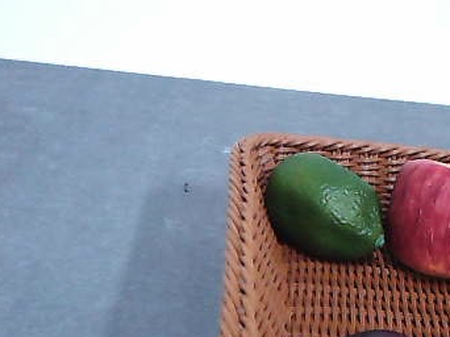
Operator: In a horizontally flipped copy of this photo, is the green fruit at [324, 212] to the left or right of the dark red apple at [448, 212]?
[1] left [2] right
Robot: 2
Operator: After a horizontal flip (left swapped with right), which half of the image would the green fruit at [324, 212] be in, left or right?
[1] right [2] left
Robot: 2
Operator: To get the dark red apple at [448, 212] more centred, should the arm rotate the camera a bit left?
[1] yes [2] no
Robot: 2
